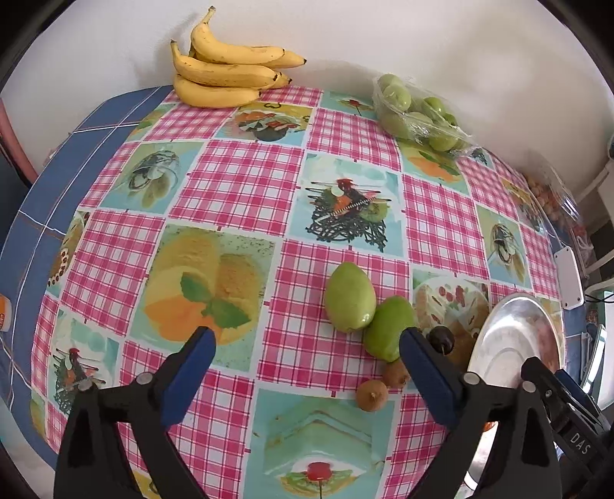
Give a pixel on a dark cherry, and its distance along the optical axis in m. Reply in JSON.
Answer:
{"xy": [441, 338], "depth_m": 0.170}

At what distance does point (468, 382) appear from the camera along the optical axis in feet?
0.207

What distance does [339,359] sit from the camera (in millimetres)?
177

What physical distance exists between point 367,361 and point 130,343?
0.207 metres

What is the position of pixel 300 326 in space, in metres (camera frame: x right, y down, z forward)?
(-0.005, 0.050, 0.185)

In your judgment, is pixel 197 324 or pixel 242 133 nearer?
pixel 197 324

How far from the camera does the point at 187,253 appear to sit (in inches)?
7.78

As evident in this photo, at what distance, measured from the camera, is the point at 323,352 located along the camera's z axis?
0.586ft

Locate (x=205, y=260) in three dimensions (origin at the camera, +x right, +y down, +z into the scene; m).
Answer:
(-0.090, -0.003, 0.197)

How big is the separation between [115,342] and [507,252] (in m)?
0.483

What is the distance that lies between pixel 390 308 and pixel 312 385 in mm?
85

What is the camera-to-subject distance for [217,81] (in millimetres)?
260

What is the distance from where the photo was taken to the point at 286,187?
23.8 centimetres

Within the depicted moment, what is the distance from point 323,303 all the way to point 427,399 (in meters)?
0.126

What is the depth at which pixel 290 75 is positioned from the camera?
32.6 centimetres

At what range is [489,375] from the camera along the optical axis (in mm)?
177

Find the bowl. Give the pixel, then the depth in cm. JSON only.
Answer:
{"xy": [499, 346], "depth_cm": 19.1}

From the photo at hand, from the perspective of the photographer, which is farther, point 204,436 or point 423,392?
point 204,436

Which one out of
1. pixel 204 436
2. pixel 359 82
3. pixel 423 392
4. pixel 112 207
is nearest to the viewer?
pixel 423 392
